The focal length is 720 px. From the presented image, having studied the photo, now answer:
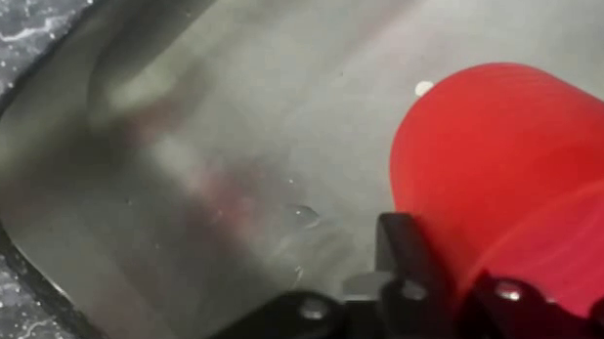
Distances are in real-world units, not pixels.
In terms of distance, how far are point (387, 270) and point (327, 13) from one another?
20.9 centimetres

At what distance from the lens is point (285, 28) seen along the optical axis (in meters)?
0.338

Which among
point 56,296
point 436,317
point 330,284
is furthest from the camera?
point 330,284

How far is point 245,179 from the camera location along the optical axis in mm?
362

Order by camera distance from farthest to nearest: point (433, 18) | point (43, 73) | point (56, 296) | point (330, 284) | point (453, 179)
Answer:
1. point (330, 284)
2. point (433, 18)
3. point (56, 296)
4. point (43, 73)
5. point (453, 179)

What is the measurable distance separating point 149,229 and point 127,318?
6.5 cm

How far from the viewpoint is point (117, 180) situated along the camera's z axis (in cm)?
32.9

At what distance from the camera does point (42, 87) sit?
0.248 m

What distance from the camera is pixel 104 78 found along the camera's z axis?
0.323 meters

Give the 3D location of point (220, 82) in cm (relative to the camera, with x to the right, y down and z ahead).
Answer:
(-3.9, -4.2, 34.5)

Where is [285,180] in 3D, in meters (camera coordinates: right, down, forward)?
(-0.008, 0.006, 0.364)

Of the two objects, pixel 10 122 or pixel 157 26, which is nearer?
pixel 10 122

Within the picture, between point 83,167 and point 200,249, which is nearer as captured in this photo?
point 83,167

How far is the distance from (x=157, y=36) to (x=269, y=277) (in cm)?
13.6

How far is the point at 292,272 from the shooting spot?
378mm

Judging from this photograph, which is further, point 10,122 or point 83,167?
point 83,167

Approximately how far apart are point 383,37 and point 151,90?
4.42 inches

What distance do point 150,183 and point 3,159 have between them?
0.368 ft

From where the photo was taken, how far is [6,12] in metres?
0.202

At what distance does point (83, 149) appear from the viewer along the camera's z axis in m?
0.310

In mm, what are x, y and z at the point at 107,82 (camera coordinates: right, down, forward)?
(-88, -39, 325)

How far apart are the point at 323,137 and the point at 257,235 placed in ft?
0.205

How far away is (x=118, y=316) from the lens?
0.273 metres
